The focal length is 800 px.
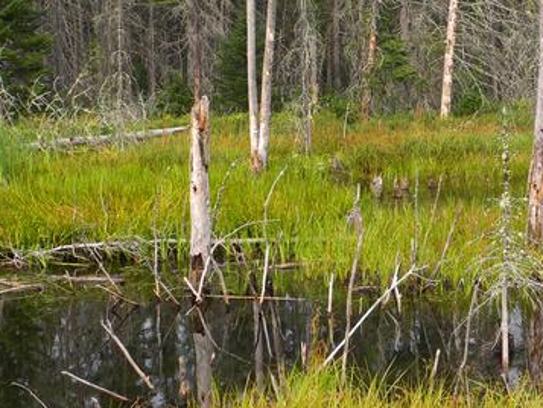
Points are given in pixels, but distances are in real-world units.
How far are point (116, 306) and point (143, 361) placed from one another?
1638 millimetres

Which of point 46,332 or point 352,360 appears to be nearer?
point 352,360

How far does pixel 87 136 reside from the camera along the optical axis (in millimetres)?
15755

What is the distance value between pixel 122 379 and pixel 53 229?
13.5 feet

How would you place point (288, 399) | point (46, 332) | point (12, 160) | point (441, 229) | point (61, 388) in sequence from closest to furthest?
1. point (288, 399)
2. point (61, 388)
3. point (46, 332)
4. point (441, 229)
5. point (12, 160)

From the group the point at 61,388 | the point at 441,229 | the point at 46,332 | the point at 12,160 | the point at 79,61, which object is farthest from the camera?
the point at 79,61

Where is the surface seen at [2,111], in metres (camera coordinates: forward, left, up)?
(15.12, 4.68, 1.62)

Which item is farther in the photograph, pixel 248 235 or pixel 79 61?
pixel 79 61

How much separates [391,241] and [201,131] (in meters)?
2.36

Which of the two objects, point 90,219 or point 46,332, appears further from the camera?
point 90,219

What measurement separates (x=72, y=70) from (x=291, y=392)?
108 ft

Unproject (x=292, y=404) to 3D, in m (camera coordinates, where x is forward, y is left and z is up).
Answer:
(4.56, -0.12, -1.13)

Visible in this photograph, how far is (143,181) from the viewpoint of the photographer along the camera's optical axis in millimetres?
11627

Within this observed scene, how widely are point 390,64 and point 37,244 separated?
669 inches

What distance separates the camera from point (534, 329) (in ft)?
23.6

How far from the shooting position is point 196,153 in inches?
322

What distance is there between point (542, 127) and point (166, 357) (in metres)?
4.48

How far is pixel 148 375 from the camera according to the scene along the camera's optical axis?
6.58 meters

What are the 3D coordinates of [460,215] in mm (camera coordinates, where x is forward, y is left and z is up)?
(9460, -2263, -136)

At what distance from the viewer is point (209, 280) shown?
8725 mm

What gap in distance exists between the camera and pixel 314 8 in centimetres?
2360

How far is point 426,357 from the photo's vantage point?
663 cm

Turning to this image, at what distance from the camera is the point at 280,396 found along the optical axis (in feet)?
15.2
